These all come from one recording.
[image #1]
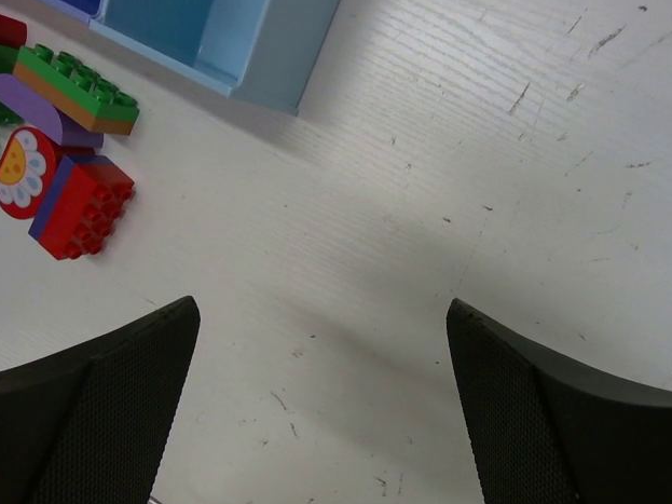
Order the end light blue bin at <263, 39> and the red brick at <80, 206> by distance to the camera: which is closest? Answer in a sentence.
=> Comparing the end light blue bin at <263, 39> with the red brick at <80, 206>, the nearer to the camera is the end light blue bin.
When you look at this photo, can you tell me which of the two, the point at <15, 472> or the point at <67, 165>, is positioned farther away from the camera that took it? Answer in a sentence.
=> For the point at <15, 472> versus the point at <67, 165>, the deeper object is the point at <67, 165>.
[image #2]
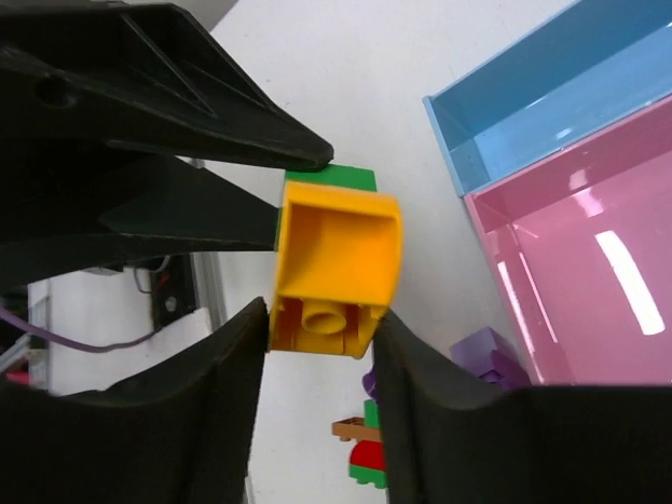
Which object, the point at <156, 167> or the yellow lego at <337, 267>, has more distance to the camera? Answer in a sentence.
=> Between the point at <156, 167> and the yellow lego at <337, 267>, the greater distance from the camera belongs to the point at <156, 167>.
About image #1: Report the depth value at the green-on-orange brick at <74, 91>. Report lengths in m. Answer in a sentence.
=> Relative to the camera, the green-on-orange brick at <74, 91> sits at a depth of 0.246 meters.
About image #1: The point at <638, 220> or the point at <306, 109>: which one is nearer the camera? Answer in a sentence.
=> Of the point at <638, 220> and the point at <306, 109>, the shallower in depth is the point at <638, 220>.
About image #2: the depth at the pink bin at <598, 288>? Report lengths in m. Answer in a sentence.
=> Looking through the camera, the pink bin at <598, 288> is about 0.259 meters away.
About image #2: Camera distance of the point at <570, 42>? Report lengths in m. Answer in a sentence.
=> The point at <570, 42> appears at a camera distance of 0.253 meters.
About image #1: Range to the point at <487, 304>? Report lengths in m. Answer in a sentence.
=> The point at <487, 304> has a depth from the camera of 0.234 meters.
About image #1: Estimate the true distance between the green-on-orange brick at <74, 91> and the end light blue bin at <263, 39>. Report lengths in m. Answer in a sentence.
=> From the green-on-orange brick at <74, 91> to the end light blue bin at <263, 39> it is 0.142 meters.
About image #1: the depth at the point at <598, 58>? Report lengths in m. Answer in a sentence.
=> From the look of it, the point at <598, 58> is 0.199 meters from the camera.
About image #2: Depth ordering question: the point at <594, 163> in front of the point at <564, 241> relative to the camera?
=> Yes
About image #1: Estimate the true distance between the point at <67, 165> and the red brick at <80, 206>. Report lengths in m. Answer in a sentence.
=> The estimated distance from the red brick at <80, 206> to the point at <67, 165> is 0.025 meters.
